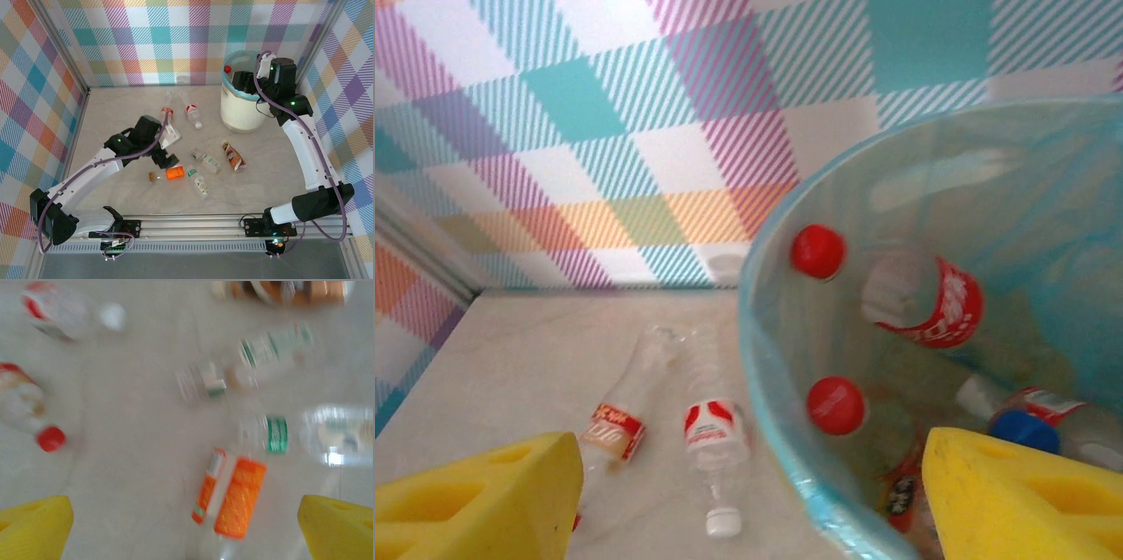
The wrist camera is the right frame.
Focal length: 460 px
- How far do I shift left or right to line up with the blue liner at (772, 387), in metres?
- My estimate is 0.011 metres to the right.
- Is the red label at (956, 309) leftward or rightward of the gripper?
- I'd say right.
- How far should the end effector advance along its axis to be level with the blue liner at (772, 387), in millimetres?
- 90 millimetres along the approach axis.
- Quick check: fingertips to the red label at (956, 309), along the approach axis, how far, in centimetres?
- Around 18.3 centimetres forward.
